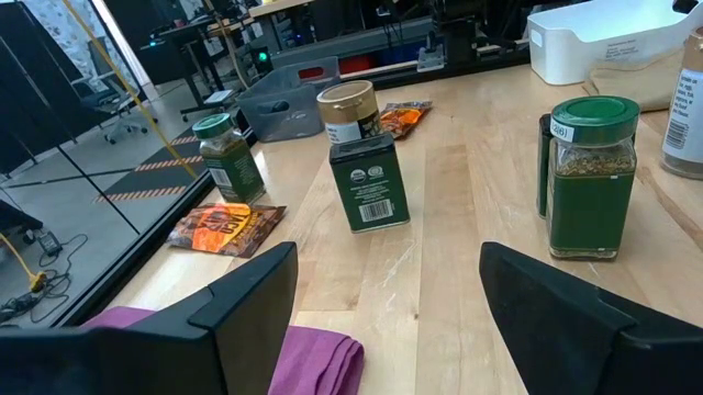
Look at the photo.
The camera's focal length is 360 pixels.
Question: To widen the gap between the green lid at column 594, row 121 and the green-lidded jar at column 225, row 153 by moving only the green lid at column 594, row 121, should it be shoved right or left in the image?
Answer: right

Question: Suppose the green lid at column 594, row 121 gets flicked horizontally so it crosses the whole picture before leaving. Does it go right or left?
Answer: left

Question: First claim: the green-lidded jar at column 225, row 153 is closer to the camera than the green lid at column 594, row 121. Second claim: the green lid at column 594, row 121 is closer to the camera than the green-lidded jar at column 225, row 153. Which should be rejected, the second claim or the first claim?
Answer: the first claim

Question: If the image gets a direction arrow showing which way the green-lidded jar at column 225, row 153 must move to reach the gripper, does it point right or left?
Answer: right

